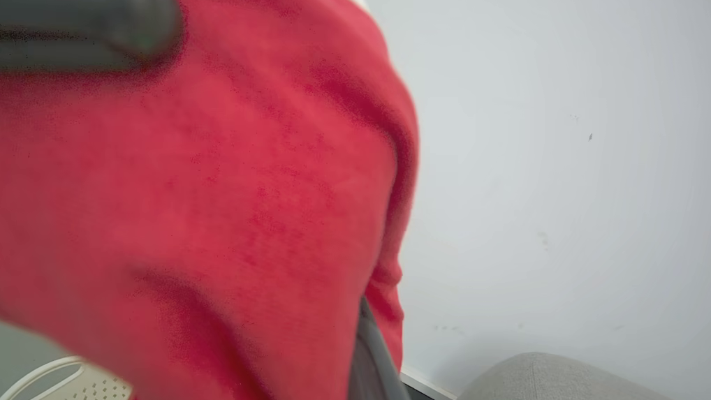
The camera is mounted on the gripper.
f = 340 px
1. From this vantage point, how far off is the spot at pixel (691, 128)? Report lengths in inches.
The depth is 18.1 inches.
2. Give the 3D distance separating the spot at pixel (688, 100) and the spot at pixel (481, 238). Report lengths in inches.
I'd say 12.2 inches.
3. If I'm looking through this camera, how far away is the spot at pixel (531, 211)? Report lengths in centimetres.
54.5 centimetres or so.
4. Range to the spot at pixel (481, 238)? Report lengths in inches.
Looks like 22.8 inches.
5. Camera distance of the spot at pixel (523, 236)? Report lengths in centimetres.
About 55.7 centimetres from the camera.
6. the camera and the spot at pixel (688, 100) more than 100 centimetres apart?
no
